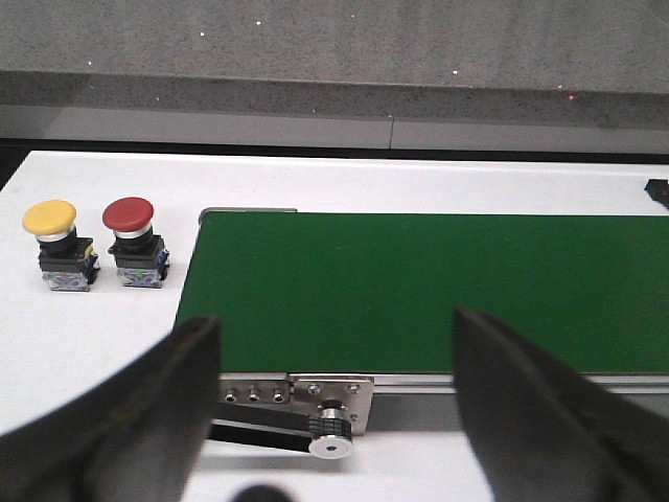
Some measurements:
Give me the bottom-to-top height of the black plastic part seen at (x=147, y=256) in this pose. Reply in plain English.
I'd say 4.5 cm.
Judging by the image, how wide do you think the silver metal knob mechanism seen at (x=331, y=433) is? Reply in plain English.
It measures about 2.5 cm.
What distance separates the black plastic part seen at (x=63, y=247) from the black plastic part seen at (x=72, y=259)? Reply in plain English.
Straight line: 1.3 cm.
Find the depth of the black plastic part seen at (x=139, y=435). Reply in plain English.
About 7.5 cm from the camera.
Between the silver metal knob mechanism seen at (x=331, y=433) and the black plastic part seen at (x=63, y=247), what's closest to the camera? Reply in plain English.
I'd say the silver metal knob mechanism.
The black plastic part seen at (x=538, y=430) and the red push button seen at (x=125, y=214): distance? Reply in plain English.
~38.0 cm
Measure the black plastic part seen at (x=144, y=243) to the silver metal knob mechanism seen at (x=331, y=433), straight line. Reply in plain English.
About 21.7 cm.
